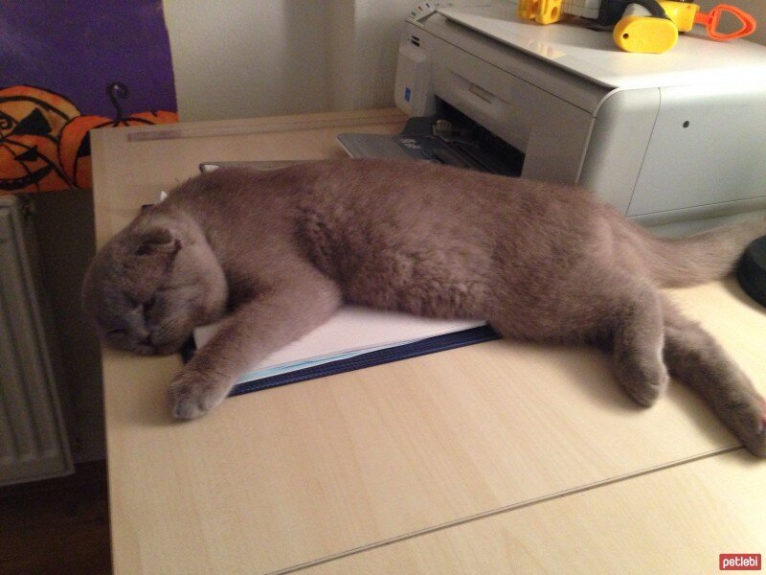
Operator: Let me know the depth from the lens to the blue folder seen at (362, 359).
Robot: Looking through the camera, the blue folder seen at (362, 359) is about 670 millimeters away.
